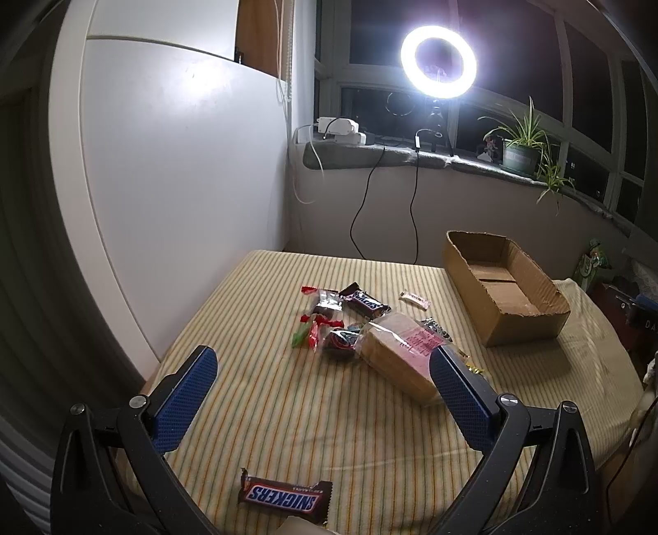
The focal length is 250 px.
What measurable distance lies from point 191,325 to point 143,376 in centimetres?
10.7

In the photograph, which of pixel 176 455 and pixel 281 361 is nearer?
pixel 176 455

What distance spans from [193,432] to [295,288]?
26.9 centimetres

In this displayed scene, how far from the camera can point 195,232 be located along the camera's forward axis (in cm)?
36.0

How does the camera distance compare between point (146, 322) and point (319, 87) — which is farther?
point (319, 87)

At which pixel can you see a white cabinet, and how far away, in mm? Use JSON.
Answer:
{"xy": [172, 185], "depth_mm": 285}

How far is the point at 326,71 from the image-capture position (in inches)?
40.94

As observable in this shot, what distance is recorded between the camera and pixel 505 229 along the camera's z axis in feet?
2.235

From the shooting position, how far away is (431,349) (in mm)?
243

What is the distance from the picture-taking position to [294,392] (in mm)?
248

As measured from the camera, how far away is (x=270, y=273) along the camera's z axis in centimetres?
44.4

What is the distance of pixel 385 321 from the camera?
274 mm

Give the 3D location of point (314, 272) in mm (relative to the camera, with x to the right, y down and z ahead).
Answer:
(-18, -2, 451)

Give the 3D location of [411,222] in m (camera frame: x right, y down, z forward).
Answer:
(0.268, -0.159, 0.739)

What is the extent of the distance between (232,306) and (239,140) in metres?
0.325

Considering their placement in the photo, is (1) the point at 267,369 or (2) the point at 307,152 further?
(2) the point at 307,152

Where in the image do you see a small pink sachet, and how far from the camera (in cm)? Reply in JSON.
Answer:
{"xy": [415, 299], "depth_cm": 38.2}

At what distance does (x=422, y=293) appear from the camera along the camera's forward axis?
40.3 centimetres

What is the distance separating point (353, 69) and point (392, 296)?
4.404 ft

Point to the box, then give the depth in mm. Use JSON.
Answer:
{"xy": [506, 296], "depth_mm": 382}
